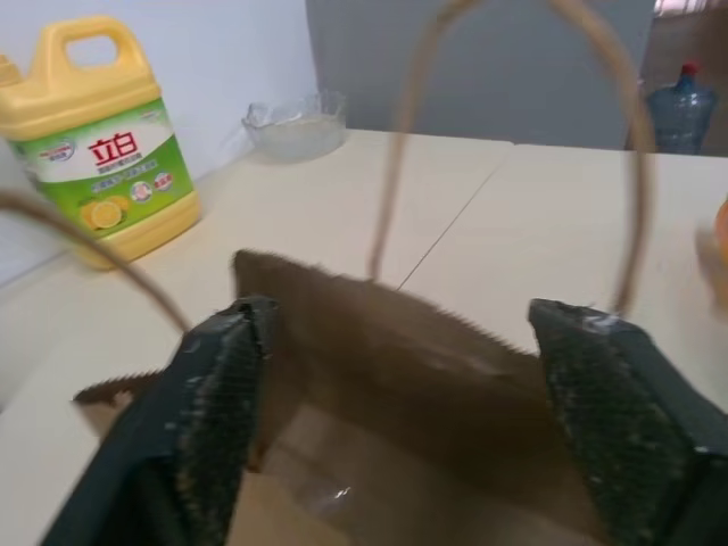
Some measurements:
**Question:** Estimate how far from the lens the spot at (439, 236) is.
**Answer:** 0.46 m

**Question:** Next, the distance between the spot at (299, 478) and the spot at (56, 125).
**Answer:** 0.39 m

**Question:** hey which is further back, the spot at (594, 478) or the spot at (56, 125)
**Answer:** The spot at (56, 125)

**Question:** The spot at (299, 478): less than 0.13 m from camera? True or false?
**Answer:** False

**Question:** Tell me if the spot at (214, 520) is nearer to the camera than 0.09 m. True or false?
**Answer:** True

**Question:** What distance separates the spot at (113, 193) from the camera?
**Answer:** 0.45 m

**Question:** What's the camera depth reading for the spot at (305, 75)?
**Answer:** 0.84 m

